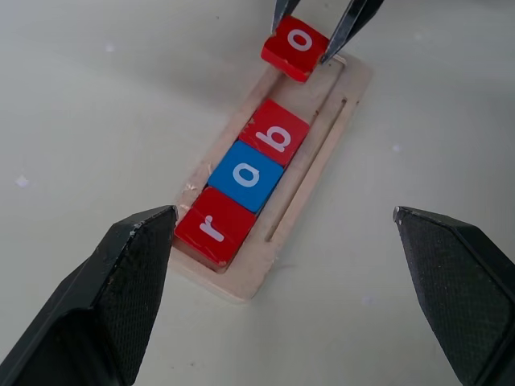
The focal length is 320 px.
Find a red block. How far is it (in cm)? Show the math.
Position in the image: (274, 132)
Edges: (252, 117), (298, 146)
Size in pixels = √((298 - 252)² + (146 - 117)²) = 54 px
True size ≈ 3.1 cm
Depth = focal length × true size / size in pixels = 320 × 3.1 / 54 = 18.4 cm
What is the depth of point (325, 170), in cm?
18.4
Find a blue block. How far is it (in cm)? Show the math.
Position in the image: (245, 176)
Edges: (222, 160), (271, 191)
Size in pixels = √((271 - 222)² + (191 - 160)²) = 58 px
True size ≈ 3.1 cm
Depth = focal length × true size / size in pixels = 320 × 3.1 / 58 = 17.1 cm
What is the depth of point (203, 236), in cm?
15.7
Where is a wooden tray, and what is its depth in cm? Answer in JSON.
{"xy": [326, 100], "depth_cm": 19.5}
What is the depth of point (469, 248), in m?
0.069
